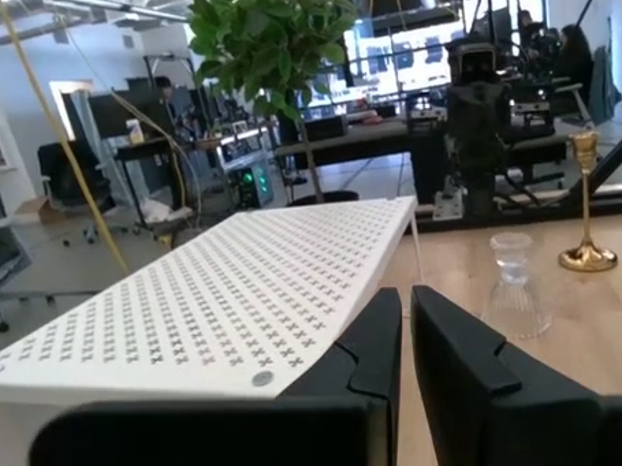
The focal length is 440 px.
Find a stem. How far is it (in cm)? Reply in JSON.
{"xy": [298, 123], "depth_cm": 63.9}
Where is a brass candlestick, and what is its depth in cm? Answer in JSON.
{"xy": [588, 258], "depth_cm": 53.8}
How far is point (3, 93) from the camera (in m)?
4.53
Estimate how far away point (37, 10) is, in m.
4.12
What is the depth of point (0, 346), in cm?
260.3
